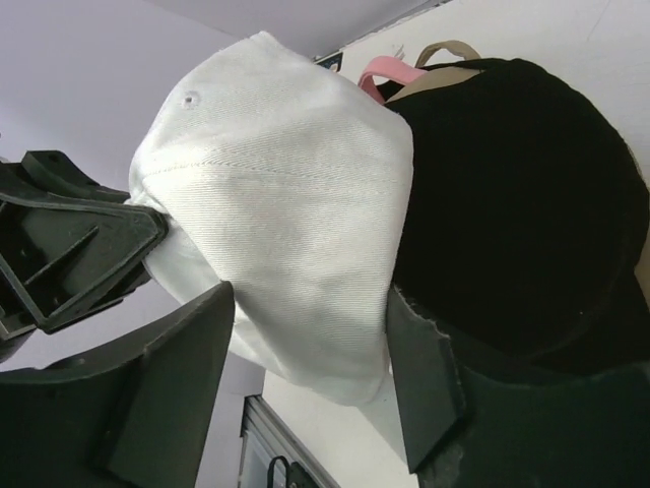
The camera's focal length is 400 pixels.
The camera is separated from the spot at (x=144, y=177) by 15 cm.
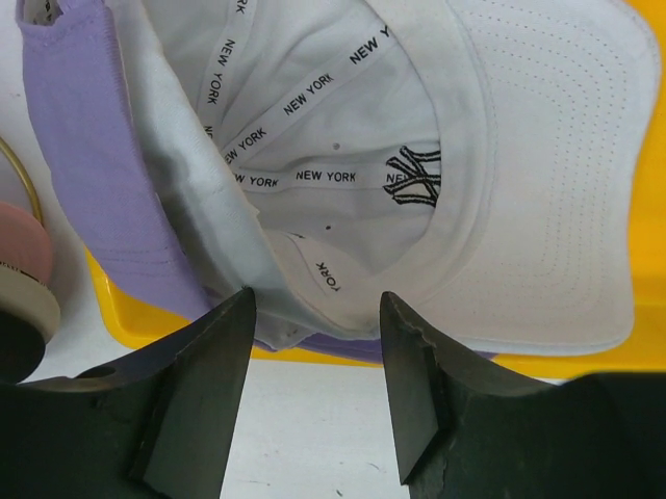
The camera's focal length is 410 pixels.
The camera is separated from the spot at (x=553, y=115) by 20 cm.
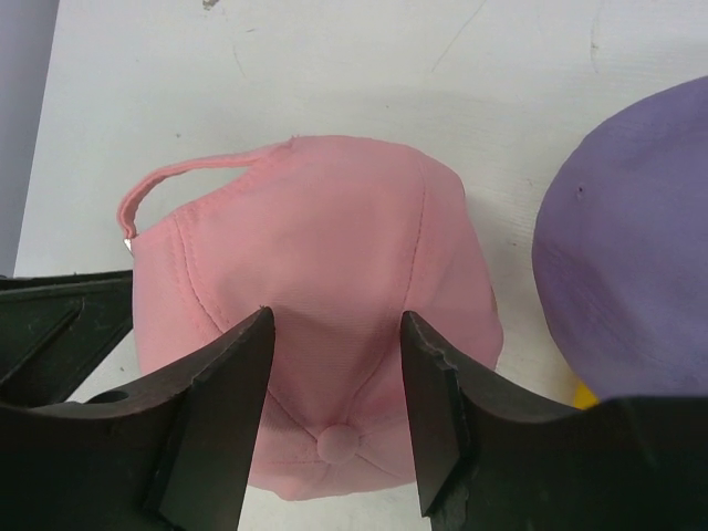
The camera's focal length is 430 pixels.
The camera is separated from the spot at (x=656, y=174) by 16 cm.
